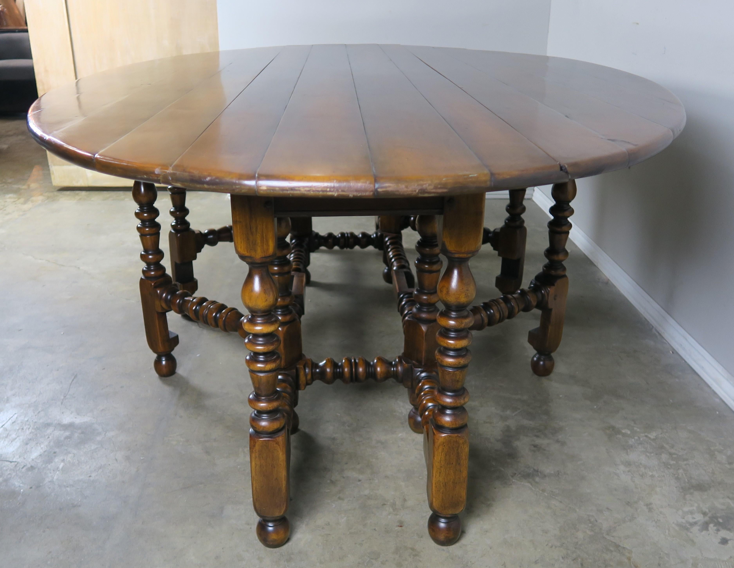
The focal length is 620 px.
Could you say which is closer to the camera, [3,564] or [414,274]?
[3,564]

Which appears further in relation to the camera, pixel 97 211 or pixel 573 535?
pixel 97 211

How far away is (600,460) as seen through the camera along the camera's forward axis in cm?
137

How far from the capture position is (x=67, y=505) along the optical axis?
49.1 inches

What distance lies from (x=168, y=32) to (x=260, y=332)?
2682mm

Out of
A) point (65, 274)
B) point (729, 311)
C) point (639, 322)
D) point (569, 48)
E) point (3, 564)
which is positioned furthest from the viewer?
point (569, 48)

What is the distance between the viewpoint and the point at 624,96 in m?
1.29

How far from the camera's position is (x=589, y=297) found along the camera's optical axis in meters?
2.16

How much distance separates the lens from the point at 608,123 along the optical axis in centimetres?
103

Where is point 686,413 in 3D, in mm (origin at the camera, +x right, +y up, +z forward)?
(793, -321, 1530)

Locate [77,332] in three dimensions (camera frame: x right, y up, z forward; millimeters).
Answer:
(-907, -151, 1933)

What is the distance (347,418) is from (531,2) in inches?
96.4

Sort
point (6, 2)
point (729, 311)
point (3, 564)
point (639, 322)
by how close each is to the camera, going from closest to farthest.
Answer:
1. point (3, 564)
2. point (729, 311)
3. point (639, 322)
4. point (6, 2)

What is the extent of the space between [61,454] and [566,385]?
1.26 meters

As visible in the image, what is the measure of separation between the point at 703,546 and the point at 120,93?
1.46 metres

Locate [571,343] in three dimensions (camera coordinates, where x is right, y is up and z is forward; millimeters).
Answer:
(620, -179, 1870)

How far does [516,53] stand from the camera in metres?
1.94

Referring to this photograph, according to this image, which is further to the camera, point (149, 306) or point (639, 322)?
point (639, 322)

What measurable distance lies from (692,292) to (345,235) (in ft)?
3.67

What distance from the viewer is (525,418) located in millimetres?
1521

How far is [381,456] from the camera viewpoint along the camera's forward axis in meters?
1.39

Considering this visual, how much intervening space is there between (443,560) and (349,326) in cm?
96

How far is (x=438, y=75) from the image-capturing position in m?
1.51
